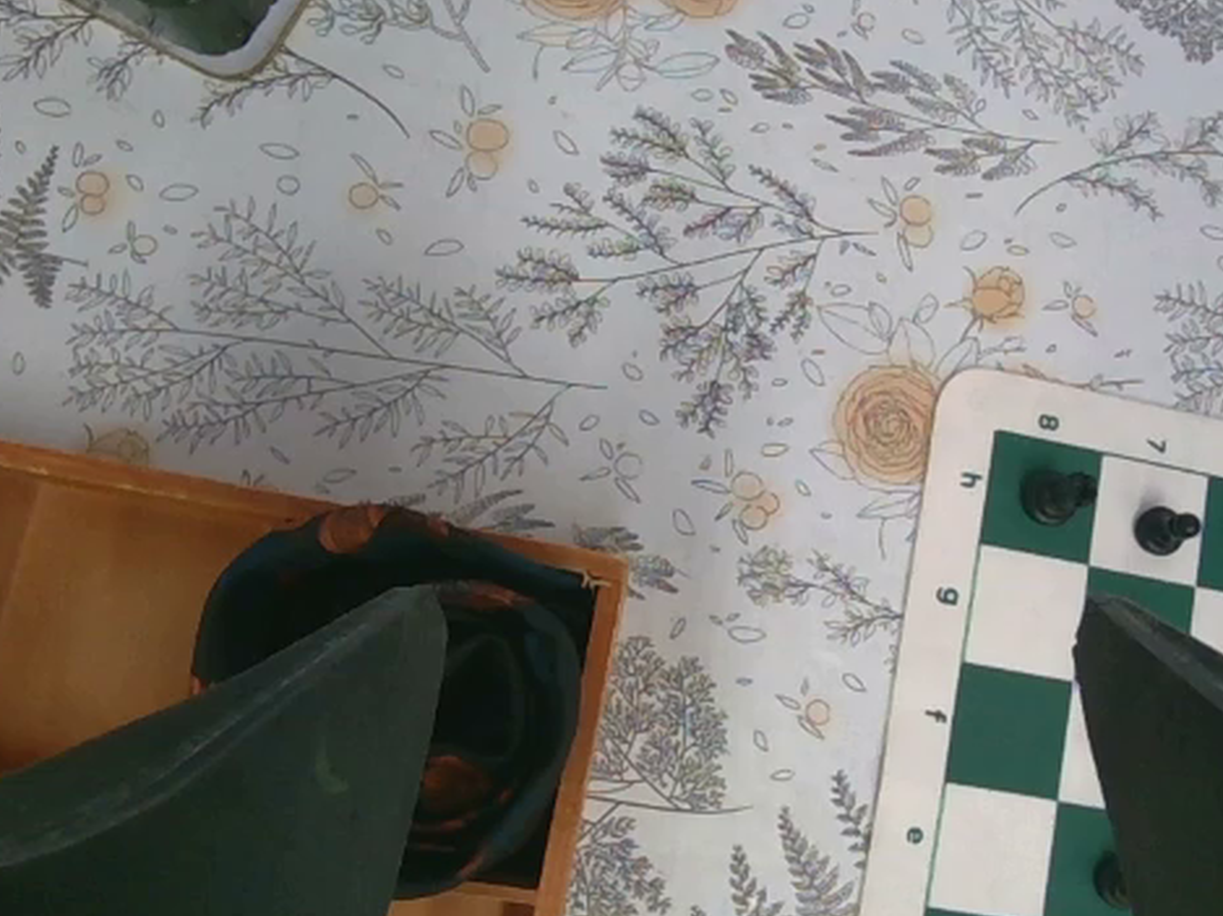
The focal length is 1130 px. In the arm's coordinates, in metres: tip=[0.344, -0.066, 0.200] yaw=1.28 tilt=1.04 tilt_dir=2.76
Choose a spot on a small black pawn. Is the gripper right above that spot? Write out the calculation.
Small black pawn: at (1169, 528)
Going straight down, the gripper lands at: (676, 641)
Error right in the picture ≈ 0.150 m
Error up in the picture ≈ 0.035 m
Picture right, in the arm's axes = (cos(yaw), sin(yaw)) = (cos(1.28), sin(1.28)) = (0.287, 0.958)
Picture up, in the arm's axes = (-sin(yaw), cos(yaw)) = (-0.958, 0.287)
Move = error right × picture right + error up × picture up = 0.150 × (0.287, 0.958) + 0.035 × (-0.958, 0.287) = (0.010, 0.154) m
Target = tip + move = (0.344, -0.066) + (0.010, 0.154) = (0.354, 0.088) m
Length of the move = √(0.010² + 0.154²) = 0.154 m
Lined up (within 0.02 m)? 0.154 ≥ 0.02, so no
